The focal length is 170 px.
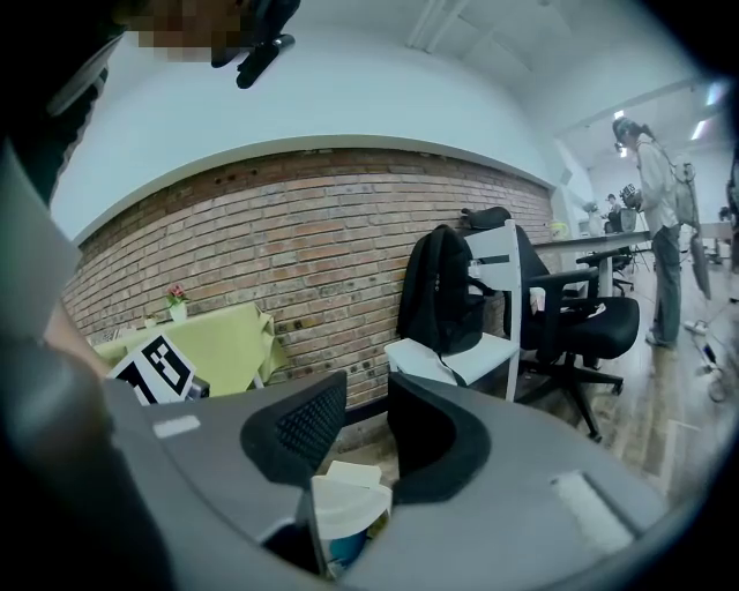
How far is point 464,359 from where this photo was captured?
51.3cm

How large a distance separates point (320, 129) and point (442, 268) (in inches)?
32.10

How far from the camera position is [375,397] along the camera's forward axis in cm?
85.8

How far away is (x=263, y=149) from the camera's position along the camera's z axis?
58.2 cm

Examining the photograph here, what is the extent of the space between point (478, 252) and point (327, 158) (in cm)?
84.0

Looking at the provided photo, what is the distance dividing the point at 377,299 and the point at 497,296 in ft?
2.981

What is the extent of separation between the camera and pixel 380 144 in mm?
755

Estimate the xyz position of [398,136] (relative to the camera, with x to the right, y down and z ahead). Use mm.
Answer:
(145, -773, 712)

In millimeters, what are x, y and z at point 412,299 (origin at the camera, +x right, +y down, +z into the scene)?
(185, 47, 744)

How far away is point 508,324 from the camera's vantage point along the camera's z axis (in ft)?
2.170

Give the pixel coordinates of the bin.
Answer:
(340, 513)

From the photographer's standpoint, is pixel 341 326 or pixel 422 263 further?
pixel 341 326

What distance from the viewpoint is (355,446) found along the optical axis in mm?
655

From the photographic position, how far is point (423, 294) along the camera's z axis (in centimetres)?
67.5

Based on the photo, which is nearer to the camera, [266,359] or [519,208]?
[266,359]

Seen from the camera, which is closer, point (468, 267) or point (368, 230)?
point (468, 267)

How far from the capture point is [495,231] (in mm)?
535

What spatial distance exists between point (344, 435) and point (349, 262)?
87.6cm
